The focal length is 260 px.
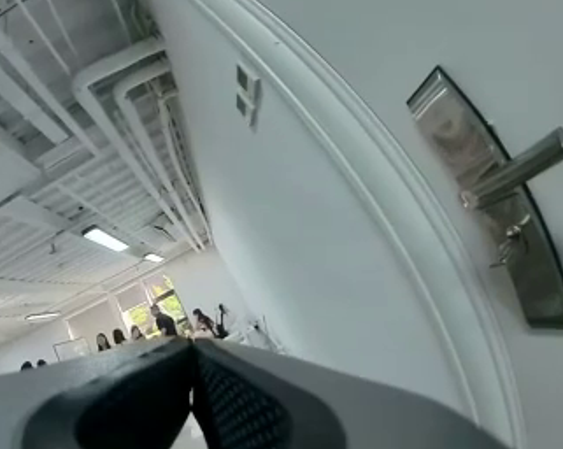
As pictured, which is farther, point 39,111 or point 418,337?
point 39,111

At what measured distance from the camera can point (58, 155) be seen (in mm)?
1237

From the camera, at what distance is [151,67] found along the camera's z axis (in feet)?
3.571

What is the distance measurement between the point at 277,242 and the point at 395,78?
3.249ft

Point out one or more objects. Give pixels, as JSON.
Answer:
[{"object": "straight round lever", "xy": [520, 172]}, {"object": "key", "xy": [513, 230]}, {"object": "door lock", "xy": [495, 199]}]

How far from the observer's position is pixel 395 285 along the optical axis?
0.555 metres

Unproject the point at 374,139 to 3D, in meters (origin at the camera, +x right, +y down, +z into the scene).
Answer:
(0.143, -0.123, 0.399)

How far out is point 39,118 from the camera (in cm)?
89.0

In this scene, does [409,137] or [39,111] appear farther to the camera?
[39,111]

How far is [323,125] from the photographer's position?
0.468 meters

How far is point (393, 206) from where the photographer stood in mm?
436

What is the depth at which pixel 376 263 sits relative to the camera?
23.00 inches

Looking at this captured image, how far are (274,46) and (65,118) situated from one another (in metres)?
1.228

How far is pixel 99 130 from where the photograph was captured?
1.309 meters

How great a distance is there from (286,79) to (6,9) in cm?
130.2

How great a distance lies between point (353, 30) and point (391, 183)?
0.730 ft

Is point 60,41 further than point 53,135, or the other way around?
point 53,135

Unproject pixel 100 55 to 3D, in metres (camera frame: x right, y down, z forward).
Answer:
(-0.929, -0.947, 1.044)
